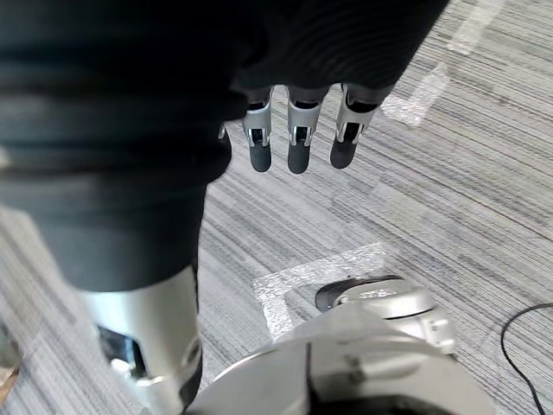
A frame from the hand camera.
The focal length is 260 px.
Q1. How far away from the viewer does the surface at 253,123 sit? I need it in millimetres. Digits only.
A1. 153

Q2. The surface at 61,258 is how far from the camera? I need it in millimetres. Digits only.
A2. 58

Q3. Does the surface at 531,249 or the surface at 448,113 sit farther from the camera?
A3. surface at 448,113

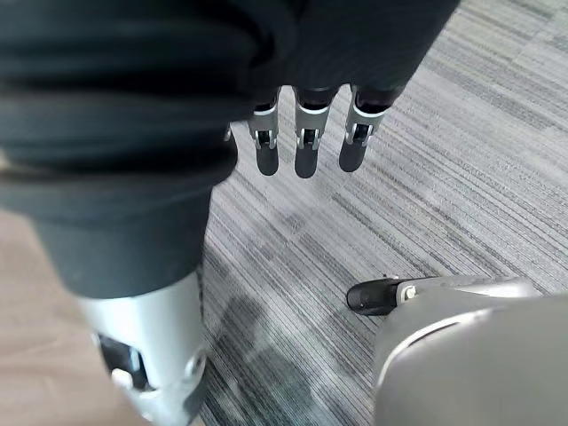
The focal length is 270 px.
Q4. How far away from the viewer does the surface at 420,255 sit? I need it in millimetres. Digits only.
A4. 527

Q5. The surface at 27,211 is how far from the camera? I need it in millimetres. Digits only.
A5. 50

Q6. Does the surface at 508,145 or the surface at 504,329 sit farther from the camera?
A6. surface at 508,145

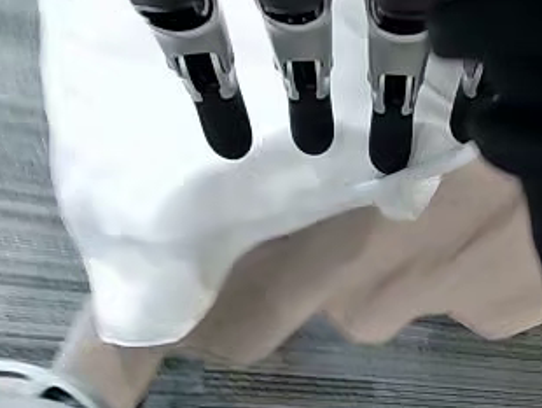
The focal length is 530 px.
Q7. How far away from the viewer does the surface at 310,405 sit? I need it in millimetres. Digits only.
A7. 607

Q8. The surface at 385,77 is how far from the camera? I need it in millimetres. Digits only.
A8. 158

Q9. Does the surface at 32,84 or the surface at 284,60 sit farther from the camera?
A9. surface at 32,84

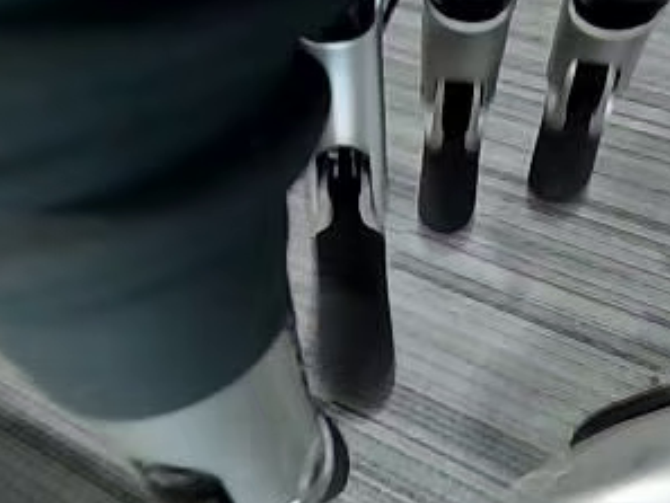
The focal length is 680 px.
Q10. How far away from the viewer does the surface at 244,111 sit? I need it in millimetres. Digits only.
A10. 68

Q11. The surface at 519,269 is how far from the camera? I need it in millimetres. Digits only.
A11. 585

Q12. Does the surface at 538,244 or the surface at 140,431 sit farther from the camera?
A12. surface at 538,244

